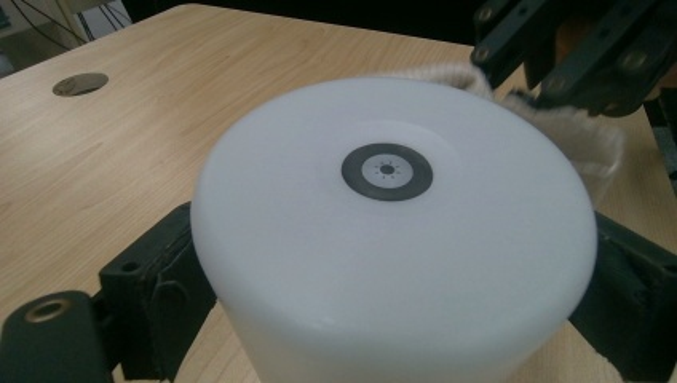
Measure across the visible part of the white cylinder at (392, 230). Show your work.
True span ≈ 7.0 cm
Opposite edges: (192, 230), (596, 230)
Span in pixels = 596 − 192 = 404 px
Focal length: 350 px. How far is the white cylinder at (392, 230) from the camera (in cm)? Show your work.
Depth = focal length × true span ÷ span in pixels = 350 × 7.0 ÷ 404 = 6.1 cm
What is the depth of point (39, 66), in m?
0.376
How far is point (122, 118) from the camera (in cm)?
30.3
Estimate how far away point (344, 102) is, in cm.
8.2
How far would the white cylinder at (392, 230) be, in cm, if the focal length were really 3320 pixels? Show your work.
Depth = focal length × true span ÷ span in pixels = 3320 × 7.0 ÷ 404 = 57.5 cm
